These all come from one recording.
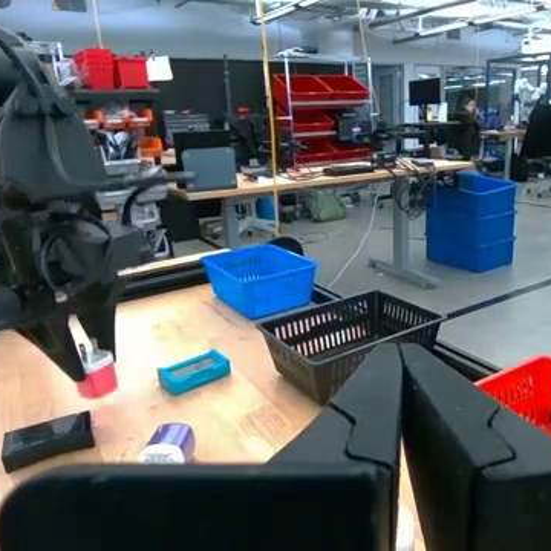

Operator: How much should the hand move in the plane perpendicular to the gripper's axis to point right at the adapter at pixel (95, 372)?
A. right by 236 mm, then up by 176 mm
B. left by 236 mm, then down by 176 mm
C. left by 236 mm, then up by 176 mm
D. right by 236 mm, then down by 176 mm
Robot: B. left by 236 mm, then down by 176 mm
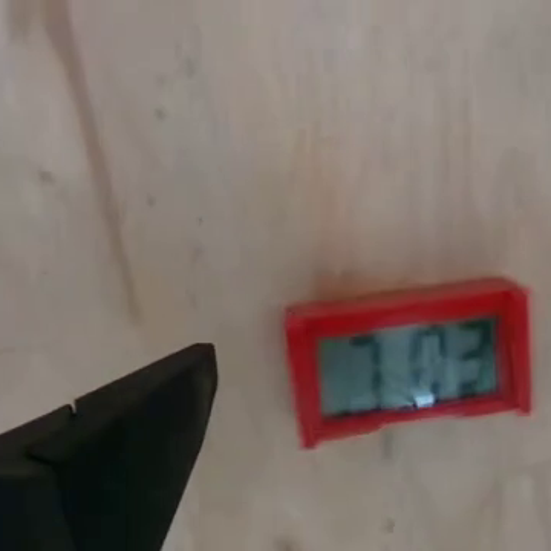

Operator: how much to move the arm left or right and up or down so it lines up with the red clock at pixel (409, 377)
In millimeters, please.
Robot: Right by 3 mm, then down by 5 mm
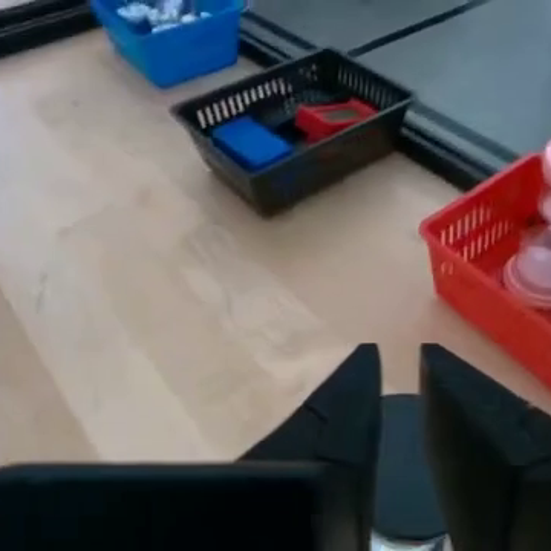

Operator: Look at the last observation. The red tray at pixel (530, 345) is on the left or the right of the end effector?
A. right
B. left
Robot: A. right
